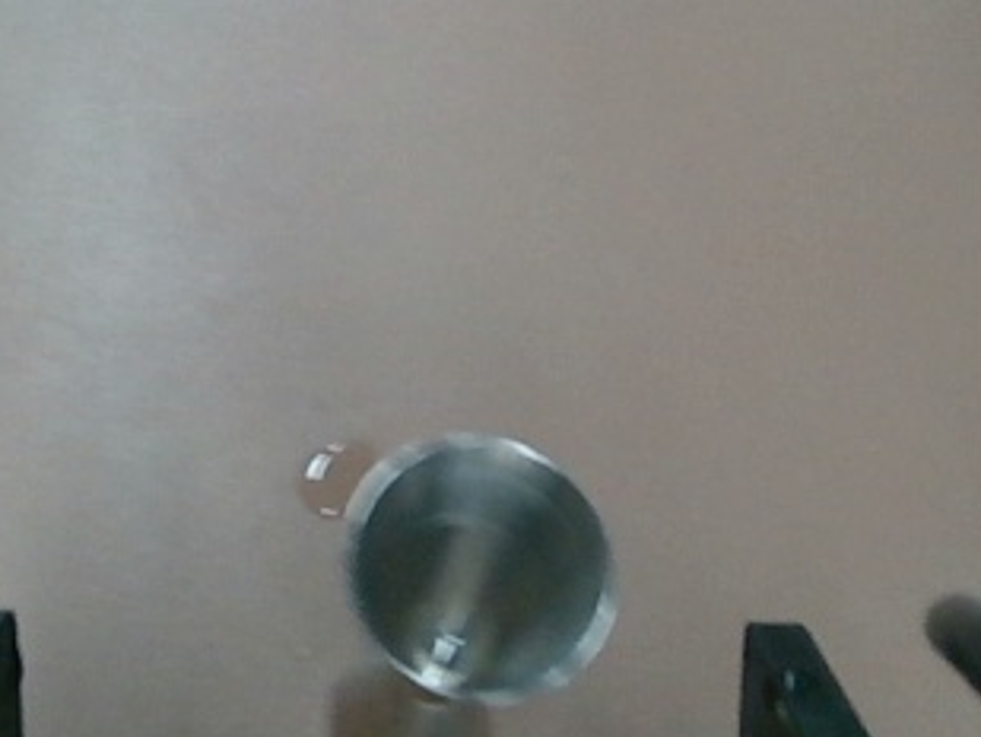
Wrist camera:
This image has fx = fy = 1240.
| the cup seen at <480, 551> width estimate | 4.8 centimetres |
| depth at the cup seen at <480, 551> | 23.6 centimetres |
